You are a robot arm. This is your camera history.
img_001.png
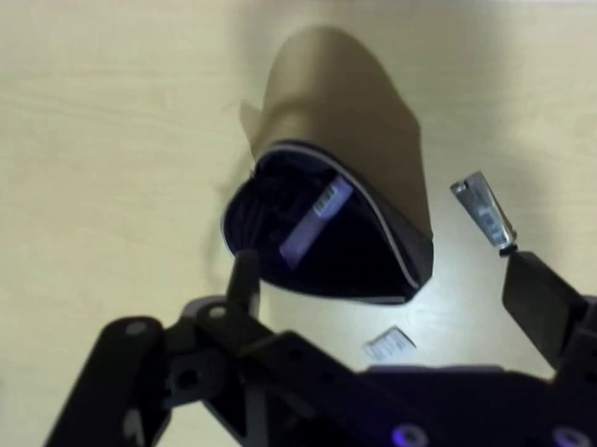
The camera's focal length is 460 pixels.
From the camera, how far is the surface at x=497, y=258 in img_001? roughly 0.430m
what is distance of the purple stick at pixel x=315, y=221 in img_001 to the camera roughly 0.402m
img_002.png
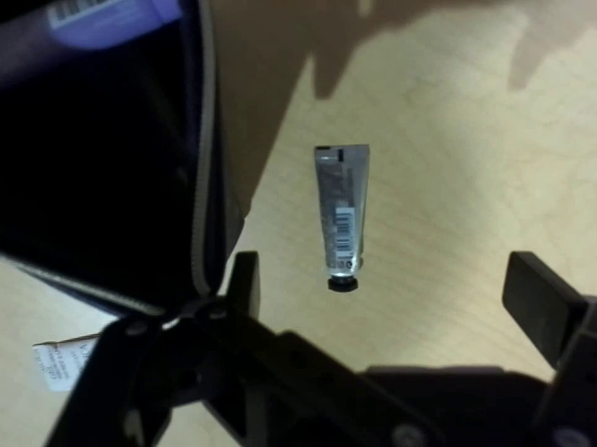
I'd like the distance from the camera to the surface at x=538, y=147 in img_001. roughly 0.386m
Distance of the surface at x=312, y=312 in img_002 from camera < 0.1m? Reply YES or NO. NO
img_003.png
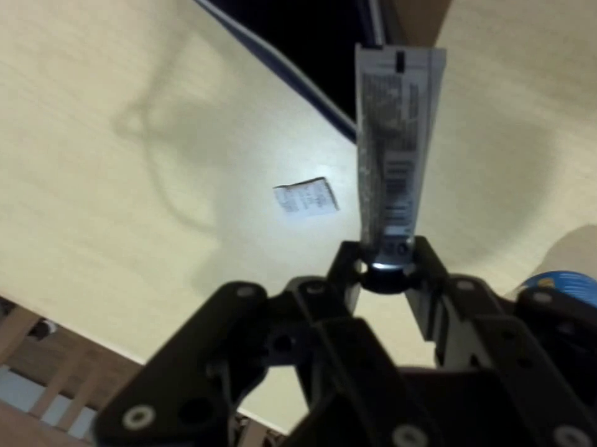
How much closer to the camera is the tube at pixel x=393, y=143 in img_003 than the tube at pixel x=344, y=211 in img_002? 0.108m
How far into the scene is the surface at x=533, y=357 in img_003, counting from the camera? roughly 0.091m
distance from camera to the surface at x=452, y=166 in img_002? roughly 0.251m
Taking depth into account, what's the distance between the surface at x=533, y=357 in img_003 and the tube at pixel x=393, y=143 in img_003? roughly 0.072m
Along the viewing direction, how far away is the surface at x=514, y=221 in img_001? roughly 0.414m
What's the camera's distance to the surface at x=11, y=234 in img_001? roughly 0.555m
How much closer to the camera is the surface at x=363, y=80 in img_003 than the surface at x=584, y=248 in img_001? 0.277m
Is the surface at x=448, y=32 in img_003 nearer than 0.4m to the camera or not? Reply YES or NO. YES
